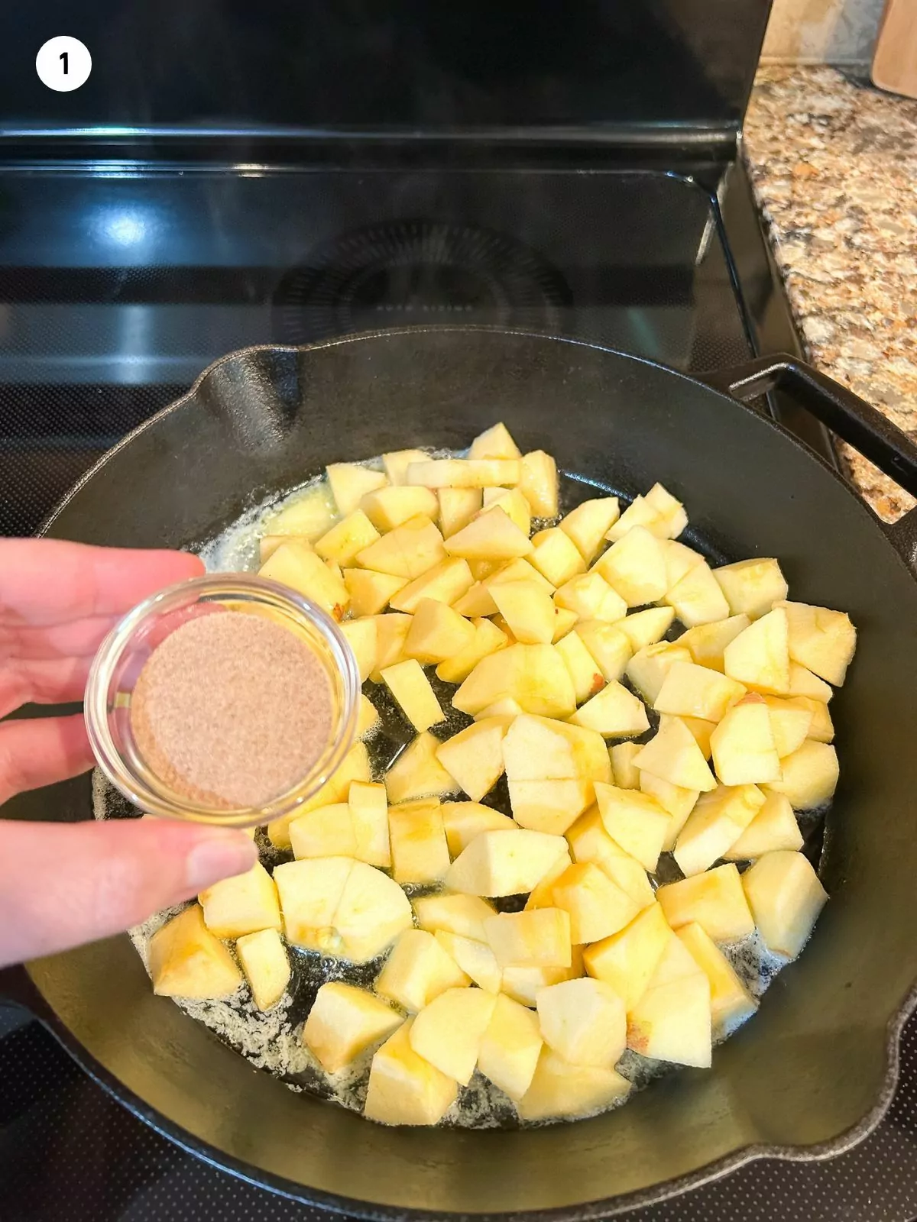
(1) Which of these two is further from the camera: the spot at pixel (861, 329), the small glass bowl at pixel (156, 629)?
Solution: It would be the spot at pixel (861, 329).
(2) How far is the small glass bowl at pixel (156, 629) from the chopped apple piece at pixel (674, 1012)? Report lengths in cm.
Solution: About 14.5 cm, straight-line.
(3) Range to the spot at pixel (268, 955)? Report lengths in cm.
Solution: 31.9 cm from the camera.
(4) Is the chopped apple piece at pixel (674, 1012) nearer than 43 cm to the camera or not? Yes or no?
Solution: Yes
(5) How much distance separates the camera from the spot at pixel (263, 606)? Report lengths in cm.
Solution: 33.6 cm from the camera.
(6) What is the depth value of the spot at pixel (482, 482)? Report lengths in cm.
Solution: Around 39.1 cm.
